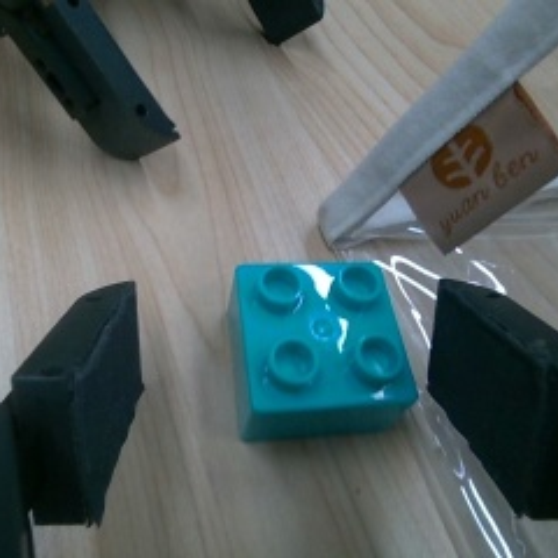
The orange label at [482, 163] and the teal four-stud brick at [319, 347] are 0.047 meters apart.
From the image, the width of the orange label is estimated at 0.017 meters.
The estimated length of the orange label is 0.030 meters.
The picture puts the teal four-stud brick at a depth of 0.096 meters.
